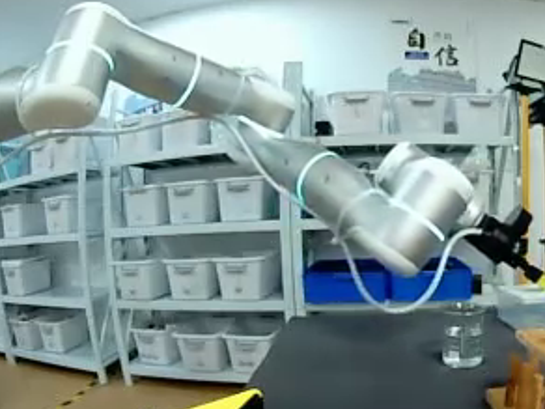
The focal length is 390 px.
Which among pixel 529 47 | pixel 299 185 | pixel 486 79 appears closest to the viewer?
pixel 299 185

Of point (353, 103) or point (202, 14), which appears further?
point (202, 14)

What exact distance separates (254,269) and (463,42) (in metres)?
2.004

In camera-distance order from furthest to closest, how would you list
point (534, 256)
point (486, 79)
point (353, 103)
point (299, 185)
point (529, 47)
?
1. point (486, 79)
2. point (534, 256)
3. point (353, 103)
4. point (529, 47)
5. point (299, 185)

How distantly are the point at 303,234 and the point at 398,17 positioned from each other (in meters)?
1.627

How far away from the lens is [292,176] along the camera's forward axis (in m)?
0.642

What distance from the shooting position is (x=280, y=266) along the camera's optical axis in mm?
2291

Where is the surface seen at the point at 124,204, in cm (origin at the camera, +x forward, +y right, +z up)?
(262.2, -105.0, 3.0)

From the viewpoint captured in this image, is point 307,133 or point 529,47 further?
point 307,133

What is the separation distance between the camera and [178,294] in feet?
7.253

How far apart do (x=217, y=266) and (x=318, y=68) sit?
1433 millimetres

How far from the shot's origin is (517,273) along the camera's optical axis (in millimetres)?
1644

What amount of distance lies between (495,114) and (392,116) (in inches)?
21.90

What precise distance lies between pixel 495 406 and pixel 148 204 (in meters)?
2.228

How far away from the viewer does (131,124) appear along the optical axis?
230.4 cm

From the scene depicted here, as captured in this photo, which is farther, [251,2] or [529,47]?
[251,2]

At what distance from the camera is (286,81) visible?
6.715ft

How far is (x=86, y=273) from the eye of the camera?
2302mm

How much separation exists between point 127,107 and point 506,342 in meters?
2.991

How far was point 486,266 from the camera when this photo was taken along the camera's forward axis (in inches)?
86.32

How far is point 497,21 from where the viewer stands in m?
2.259

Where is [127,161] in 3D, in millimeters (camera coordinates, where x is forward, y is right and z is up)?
(2296, -901, 275)

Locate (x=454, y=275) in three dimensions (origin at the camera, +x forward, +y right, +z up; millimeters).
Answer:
(1709, 860, -334)
